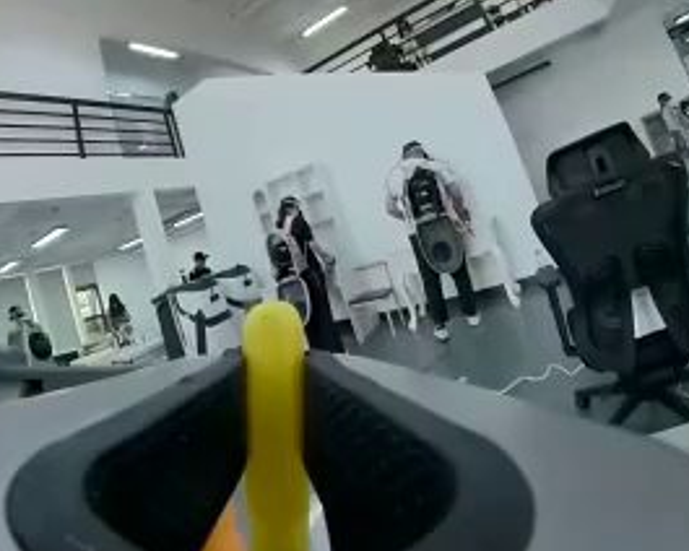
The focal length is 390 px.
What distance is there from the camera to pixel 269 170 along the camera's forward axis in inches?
172.10

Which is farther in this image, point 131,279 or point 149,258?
point 131,279

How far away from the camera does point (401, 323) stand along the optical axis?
13.754 ft

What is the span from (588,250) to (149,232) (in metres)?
4.521

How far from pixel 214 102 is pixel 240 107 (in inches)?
18.30

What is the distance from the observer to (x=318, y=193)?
4.158 m

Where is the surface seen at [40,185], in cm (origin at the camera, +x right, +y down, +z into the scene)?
(-316.3, -77.8, 328.4)

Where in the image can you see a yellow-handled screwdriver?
[274, 393]

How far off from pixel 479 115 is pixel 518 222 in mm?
1042

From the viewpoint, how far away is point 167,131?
4.974 meters

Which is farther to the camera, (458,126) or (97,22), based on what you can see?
(97,22)

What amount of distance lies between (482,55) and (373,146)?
2.139m

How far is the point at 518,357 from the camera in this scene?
8.293 feet

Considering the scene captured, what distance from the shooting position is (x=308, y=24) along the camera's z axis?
7234 millimetres

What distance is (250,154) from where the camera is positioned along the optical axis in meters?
4.433

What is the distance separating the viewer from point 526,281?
3.609m

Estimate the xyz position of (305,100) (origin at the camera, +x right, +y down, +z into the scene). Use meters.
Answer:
(-0.398, -1.925, 4.023)

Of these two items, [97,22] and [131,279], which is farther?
[131,279]
